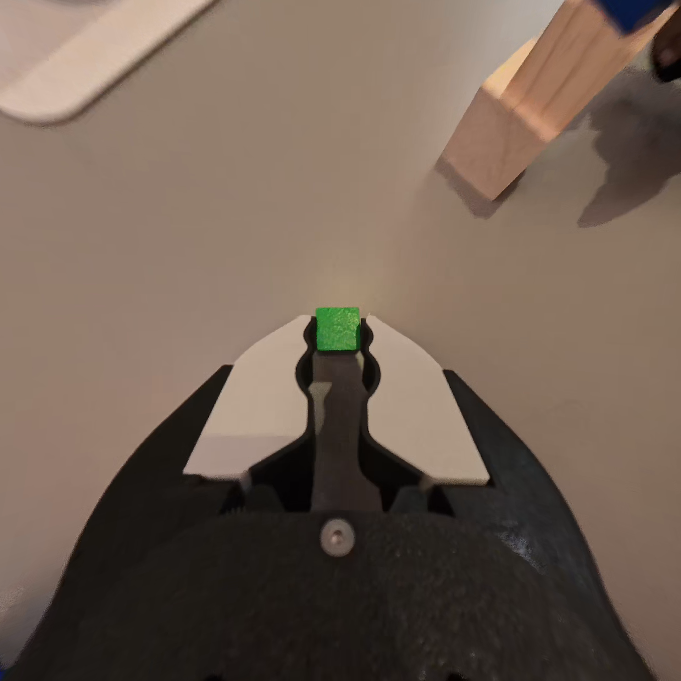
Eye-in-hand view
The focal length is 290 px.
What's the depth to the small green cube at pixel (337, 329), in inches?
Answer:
About 5.0 in.
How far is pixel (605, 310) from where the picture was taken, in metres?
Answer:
About 0.201 m.
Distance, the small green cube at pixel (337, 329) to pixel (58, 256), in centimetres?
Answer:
About 16.8 cm.
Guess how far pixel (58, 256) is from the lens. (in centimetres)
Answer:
About 16.2 cm.
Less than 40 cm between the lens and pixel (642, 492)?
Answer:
Yes.
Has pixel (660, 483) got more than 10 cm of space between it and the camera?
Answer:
Yes.
